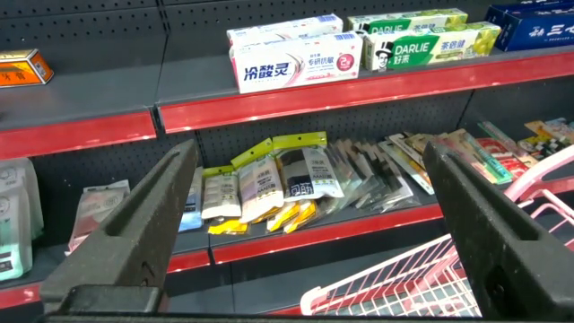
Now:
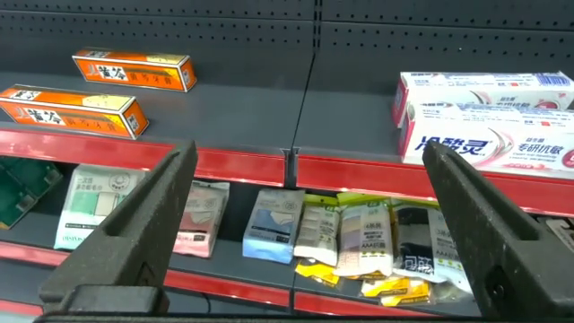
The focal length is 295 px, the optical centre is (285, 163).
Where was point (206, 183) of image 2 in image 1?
[103, 186]
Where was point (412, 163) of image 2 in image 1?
[246, 92]
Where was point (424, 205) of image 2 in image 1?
[299, 147]
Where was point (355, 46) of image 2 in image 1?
[201, 23]
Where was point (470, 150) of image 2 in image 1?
[280, 72]
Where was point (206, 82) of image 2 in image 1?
[65, 73]
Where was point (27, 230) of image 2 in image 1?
out of view
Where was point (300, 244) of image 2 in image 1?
[205, 208]
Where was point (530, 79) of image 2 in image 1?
[313, 20]
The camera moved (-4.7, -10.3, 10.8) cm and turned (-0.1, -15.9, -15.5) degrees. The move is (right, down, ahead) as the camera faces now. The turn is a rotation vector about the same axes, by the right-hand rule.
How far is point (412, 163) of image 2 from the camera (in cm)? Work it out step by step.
In image 1: (246, 92)
Lens distortion: small
With the camera's turn undone = (246, 92) rotated by (0.1, 15.9, 15.5) degrees = (348, 94)
Disparity in y = 94 - 163 = -69 px
Pixels from centre = 94 - 163 = -69 px
Depth = (focal length * move down - pixels from centre * move ahead) / disparity = (295 * (-10.3) - (-69) * 10.8) / (-69) = (-3038.5 - (-745.2)) / (-69) = -2293.3 / (-69) = 33.2 cm
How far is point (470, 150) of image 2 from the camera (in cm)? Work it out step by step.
In image 1: (280, 72)
Lens distortion: small
With the camera's turn undone = (280, 72) rotated by (0.1, 15.9, 15.5) degrees = (389, 81)
Disparity in x = 389 - 470 = -81 px
Pixels from centre = 389 - 285 = 104 px
Depth = (focal length * move right - pixels from centre * move ahead) / disparity = (295 * (-4.7) - 104 * 10.8) / (-81) = (-1386.5 - 1123.2) / (-81) = -2509.7 / (-81) = 31.0 cm
